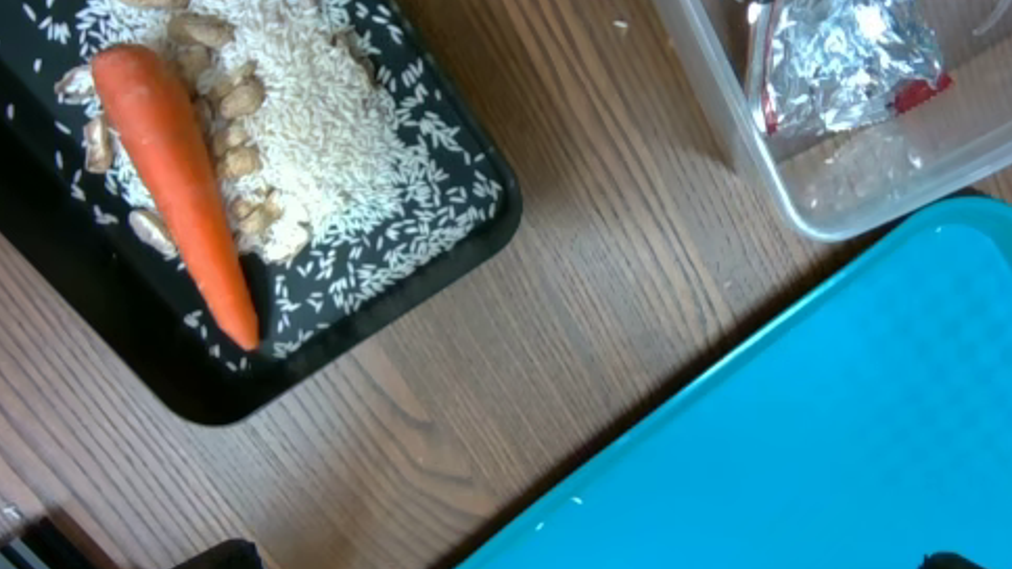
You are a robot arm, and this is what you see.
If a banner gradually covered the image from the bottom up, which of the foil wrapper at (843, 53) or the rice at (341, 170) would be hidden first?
The rice

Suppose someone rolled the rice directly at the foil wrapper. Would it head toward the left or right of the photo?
Right

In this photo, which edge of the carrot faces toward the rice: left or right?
Right

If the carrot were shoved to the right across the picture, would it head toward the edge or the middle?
The middle

